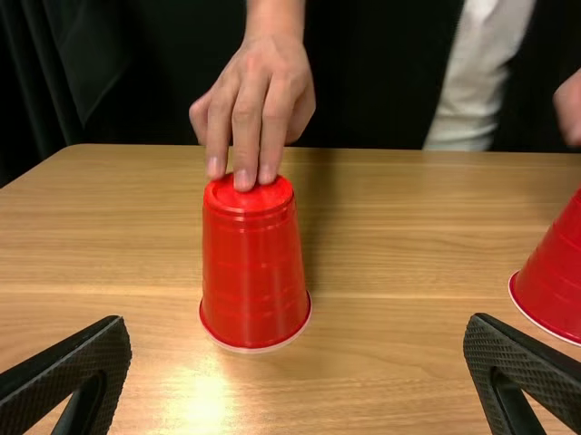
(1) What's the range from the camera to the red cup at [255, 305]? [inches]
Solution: About 9.9 in.
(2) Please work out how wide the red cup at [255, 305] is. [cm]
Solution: I'd estimate 7.1 cm.
